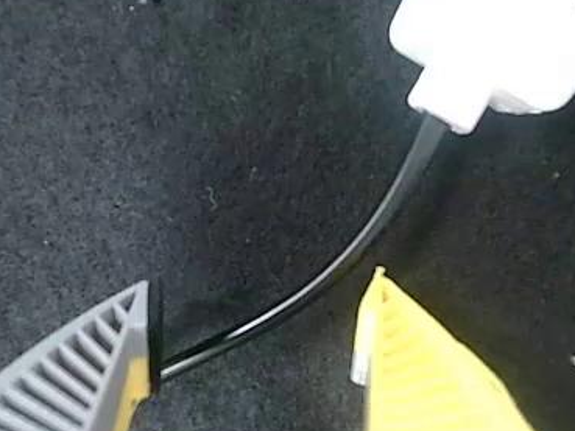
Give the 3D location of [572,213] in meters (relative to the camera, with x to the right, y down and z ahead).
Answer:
(0.051, 0.000, 0.136)

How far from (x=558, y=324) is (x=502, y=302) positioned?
11 millimetres

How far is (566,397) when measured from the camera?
140mm

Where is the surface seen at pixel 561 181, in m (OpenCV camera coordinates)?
(0.049, -0.006, 0.135)

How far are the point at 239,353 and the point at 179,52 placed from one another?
5.9 centimetres

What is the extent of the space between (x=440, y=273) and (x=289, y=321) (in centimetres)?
2.9

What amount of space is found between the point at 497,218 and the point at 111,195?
0.072 meters

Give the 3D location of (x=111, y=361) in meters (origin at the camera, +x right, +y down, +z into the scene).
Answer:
(-0.025, 0.021, 0.101)

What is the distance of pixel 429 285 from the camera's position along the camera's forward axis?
0.137 meters

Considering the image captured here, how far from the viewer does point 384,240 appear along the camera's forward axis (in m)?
0.136

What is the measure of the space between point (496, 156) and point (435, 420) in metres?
0.056

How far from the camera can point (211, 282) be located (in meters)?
0.136

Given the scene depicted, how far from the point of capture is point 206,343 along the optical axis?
13.6 cm

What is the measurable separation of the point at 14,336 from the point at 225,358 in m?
0.042

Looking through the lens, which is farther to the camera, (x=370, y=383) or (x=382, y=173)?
(x=382, y=173)

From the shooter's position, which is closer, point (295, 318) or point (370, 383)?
point (370, 383)

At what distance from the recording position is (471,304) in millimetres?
138

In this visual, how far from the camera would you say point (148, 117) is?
132 mm

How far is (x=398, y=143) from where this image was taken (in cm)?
13.4

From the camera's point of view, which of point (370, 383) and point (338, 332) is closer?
point (370, 383)

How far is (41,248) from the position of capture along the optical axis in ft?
0.440
